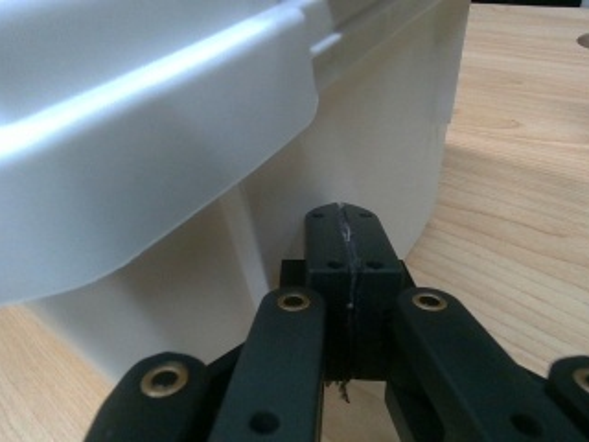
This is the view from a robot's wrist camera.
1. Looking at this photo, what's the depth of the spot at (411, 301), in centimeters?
Approx. 7.2 centimeters
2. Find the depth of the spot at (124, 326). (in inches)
Approx. 3.0 inches
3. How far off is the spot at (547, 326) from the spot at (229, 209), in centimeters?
Approx. 14.6 centimeters
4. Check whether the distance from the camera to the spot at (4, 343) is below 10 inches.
Yes
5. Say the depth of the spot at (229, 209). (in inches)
Approx. 3.1 inches
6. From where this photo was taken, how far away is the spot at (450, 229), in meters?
Approx. 0.204 meters
